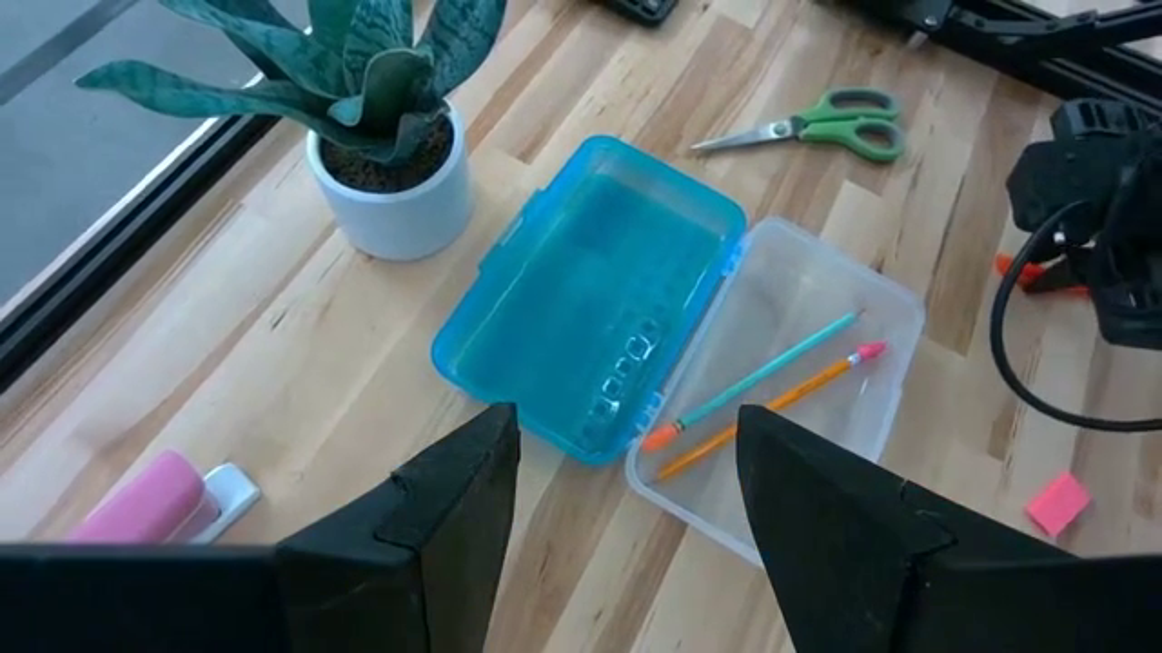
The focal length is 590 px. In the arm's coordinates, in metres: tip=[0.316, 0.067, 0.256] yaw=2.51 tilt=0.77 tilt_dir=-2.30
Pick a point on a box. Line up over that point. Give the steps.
Box: at (636, 302)
Where the gripper would land: (565, 544)
Offset right in the image ~ 0.047 m
Offset up in the image ~ 0.161 m
Image right, in the arm's axes = (cos(yaw), sin(yaw)) = (cos(2.51), sin(2.51)) = (-0.807, 0.590)
Image up, in the arm's axes = (-sin(yaw), cos(yaw)) = (-0.590, -0.807)
Move = offset right * image right + offset up * image up = 0.047 * (-0.807, 0.590) + 0.161 * (-0.590, -0.807) = (-0.133, -0.102) m
New position = tip + move = (0.316, 0.067) + (-0.133, -0.102) = (0.183, -0.035) m
Distance to move = sqrt((-0.133)**2 + (-0.102)**2) = 0.168 m
Already lined up (within 0.02 m)? 0.168 >= 0.02, so no
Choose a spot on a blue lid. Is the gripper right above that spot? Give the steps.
Blue lid: at (563, 336)
Where the gripper would land: (565, 544)
Offset right in the image ~ -0.004 m
Offset up in the image ~ 0.132 m
Image right, in the arm's axes = (cos(yaw), sin(yaw)) = (cos(2.51), sin(2.51)) = (-0.807, 0.590)
Image up, in the arm's axes = (-sin(yaw), cos(yaw)) = (-0.590, -0.807)
Move = offset right * image right + offset up * image up = -0.004 * (-0.807, 0.590) + 0.132 * (-0.590, -0.807) = (-0.075, -0.109) m
New position = tip + move = (0.316, 0.067) + (-0.075, -0.109) = (0.241, -0.042) m
Distance to move = sqrt((-0.075)**2 + (-0.109)**2) = 0.132 m
Lined up (within 0.02 m)? 0.132 >= 0.02, so no
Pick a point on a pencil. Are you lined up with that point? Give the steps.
Pencil: at (868, 350)
Where the gripper would land: (565, 544)
Offset right in the image ~ 0.206 m
Offset up in the image ~ 0.125 m
Image right, in the arm's axes = (cos(yaw), sin(yaw)) = (cos(2.51), sin(2.51)) = (-0.807, 0.590)
Image up, in the arm's axes = (-sin(yaw), cos(yaw)) = (-0.590, -0.807)
Move = offset right * image right + offset up * image up = 0.206 * (-0.807, 0.590) + 0.125 * (-0.590, -0.807) = (-0.240, 0.021) m
New position = tip + move = (0.316, 0.067) + (-0.240, 0.021) = (0.076, 0.088) m
Distance to move = sqrt((-0.240)**2 + 0.021**2) = 0.241 m
Lined up (within 0.02 m)? 0.241 >= 0.02, so no
